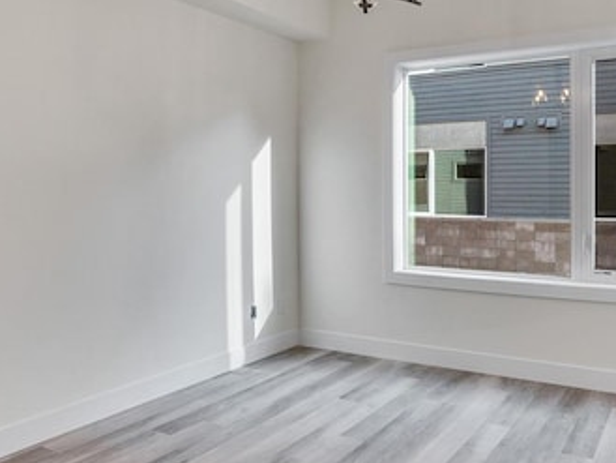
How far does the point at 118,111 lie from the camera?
3.62m

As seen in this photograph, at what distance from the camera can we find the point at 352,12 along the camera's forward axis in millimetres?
4498

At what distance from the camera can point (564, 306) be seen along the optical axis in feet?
11.9

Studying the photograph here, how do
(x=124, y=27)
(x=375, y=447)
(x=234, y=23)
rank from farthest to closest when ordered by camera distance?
(x=234, y=23), (x=124, y=27), (x=375, y=447)

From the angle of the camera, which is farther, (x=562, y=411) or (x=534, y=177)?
(x=534, y=177)

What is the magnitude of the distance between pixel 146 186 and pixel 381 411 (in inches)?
77.3

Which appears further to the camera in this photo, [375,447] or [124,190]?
[124,190]

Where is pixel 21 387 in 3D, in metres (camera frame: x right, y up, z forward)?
(-1.38, -0.76, 3.26)

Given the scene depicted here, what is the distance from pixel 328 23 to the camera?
15.2 feet

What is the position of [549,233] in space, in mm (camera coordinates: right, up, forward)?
(1688, -18, 3849)

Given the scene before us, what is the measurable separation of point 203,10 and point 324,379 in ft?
8.67

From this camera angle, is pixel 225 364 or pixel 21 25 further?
pixel 225 364

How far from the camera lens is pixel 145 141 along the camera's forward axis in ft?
12.4

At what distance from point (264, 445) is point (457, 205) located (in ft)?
7.24

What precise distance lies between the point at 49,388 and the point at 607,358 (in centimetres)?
319

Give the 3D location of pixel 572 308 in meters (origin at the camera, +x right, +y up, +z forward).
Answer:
(1.72, -0.51, 3.59)

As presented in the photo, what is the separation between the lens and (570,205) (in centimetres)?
372

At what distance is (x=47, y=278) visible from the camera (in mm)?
3329

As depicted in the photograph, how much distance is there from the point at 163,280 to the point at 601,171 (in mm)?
2930

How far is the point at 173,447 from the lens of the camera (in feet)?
10.4

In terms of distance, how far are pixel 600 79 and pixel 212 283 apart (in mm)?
2993

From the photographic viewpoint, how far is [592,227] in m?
3.63

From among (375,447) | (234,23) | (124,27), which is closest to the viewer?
(375,447)
